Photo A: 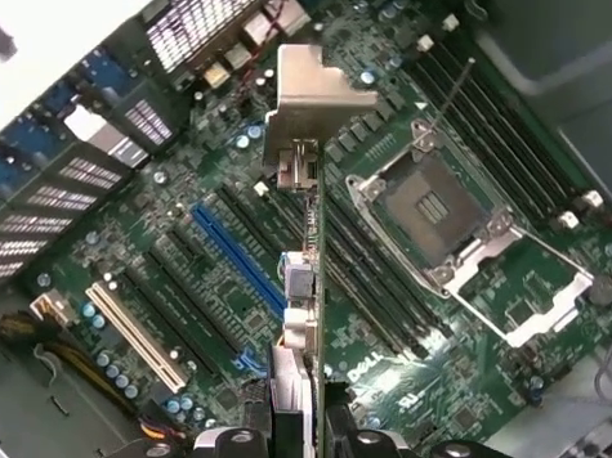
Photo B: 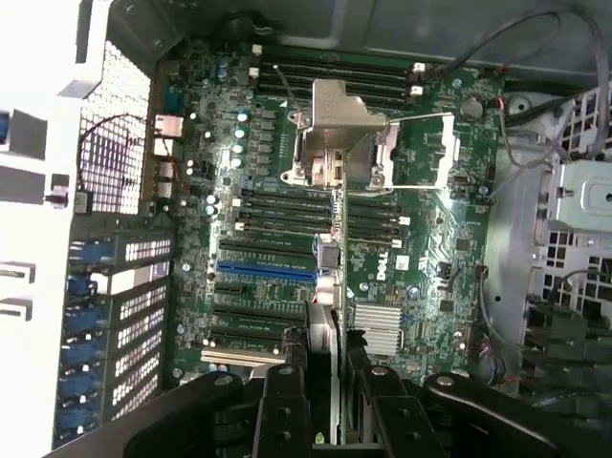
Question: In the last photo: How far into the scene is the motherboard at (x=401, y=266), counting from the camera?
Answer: 0.341 m

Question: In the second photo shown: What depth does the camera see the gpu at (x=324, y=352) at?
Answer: 0.138 m

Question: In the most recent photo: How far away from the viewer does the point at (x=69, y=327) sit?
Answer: 0.220 m

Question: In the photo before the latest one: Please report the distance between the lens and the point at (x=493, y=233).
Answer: 0.332 m

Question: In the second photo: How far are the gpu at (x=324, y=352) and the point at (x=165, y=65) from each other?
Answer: 0.287 m

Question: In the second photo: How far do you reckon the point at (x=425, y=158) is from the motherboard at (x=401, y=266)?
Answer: 0.100 m

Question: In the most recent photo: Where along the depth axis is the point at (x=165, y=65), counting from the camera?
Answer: 0.316 m

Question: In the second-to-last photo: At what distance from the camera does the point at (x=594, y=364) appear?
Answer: 0.348 m

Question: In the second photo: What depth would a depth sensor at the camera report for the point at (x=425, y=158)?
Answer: 0.340 m

